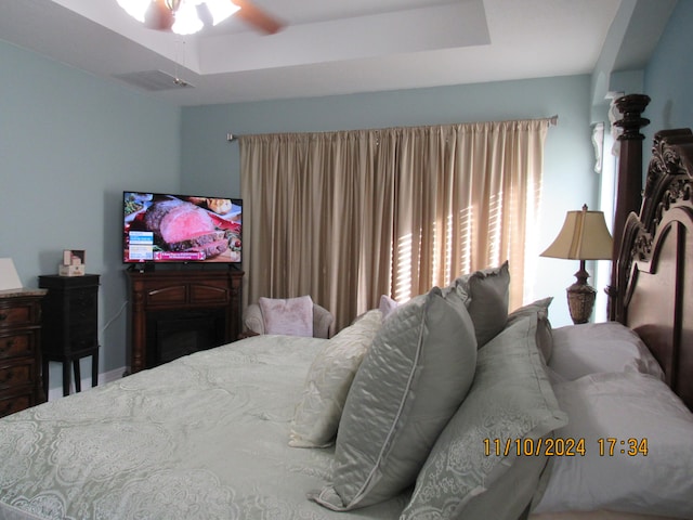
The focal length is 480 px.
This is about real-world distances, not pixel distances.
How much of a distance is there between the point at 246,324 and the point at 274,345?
56.2 inches

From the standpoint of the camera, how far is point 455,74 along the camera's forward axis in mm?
3922

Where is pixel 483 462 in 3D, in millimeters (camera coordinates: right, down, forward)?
(261, 385, 917)

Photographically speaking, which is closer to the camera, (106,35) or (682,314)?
(682,314)

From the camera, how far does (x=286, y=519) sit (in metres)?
1.08

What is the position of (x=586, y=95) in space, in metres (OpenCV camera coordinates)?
(1.94, -1.33, 3.90)

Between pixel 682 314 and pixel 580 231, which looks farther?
pixel 580 231

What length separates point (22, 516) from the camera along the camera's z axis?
47.3 inches

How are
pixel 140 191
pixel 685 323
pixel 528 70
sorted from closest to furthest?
pixel 685 323, pixel 528 70, pixel 140 191

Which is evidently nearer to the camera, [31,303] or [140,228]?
[31,303]

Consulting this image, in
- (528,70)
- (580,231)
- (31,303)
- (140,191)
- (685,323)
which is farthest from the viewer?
(140,191)

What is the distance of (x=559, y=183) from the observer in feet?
13.1

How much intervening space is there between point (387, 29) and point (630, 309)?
8.47 feet

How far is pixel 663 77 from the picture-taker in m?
2.23

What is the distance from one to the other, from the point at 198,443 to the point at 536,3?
277cm

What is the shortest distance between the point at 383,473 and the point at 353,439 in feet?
0.35

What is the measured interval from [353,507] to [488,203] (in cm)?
340

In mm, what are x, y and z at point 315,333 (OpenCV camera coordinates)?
(-276, 655, 4309)

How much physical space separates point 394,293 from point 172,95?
2852 millimetres

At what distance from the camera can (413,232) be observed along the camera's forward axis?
431 cm

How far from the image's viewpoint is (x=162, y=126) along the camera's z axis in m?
4.89

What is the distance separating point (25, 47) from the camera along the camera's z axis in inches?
137

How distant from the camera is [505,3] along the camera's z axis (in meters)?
2.68
